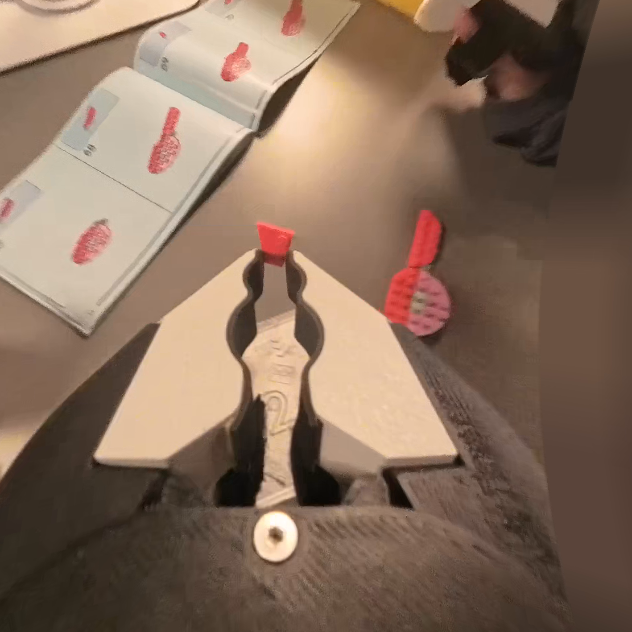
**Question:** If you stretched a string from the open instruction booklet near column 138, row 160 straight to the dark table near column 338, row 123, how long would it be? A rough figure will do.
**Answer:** 6 inches.

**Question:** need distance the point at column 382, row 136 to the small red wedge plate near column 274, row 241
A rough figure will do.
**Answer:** 8 inches.

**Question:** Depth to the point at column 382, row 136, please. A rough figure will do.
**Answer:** 11 inches.

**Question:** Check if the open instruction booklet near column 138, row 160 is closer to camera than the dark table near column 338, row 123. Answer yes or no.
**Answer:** Yes.

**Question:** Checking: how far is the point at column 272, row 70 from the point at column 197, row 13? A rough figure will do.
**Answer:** 4 inches.

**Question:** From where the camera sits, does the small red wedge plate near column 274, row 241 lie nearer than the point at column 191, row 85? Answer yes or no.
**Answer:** Yes.

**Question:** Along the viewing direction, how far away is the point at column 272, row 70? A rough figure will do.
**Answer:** 11 inches.

